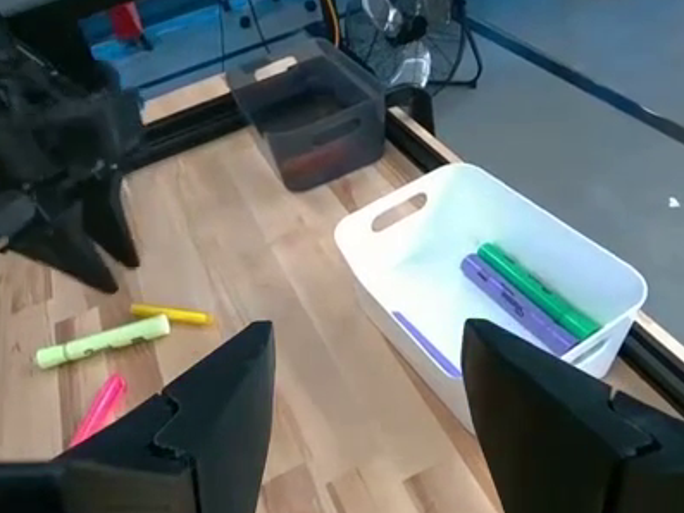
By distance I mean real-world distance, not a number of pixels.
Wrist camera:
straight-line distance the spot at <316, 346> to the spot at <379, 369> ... 0.06 m
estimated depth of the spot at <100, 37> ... 3.27 m
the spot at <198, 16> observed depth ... 3.55 m
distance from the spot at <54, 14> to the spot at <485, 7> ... 2.52 m
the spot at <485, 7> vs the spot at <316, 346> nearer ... The spot at <316, 346>
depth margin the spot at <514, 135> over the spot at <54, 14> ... 1.16 m
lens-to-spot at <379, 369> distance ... 0.44 m
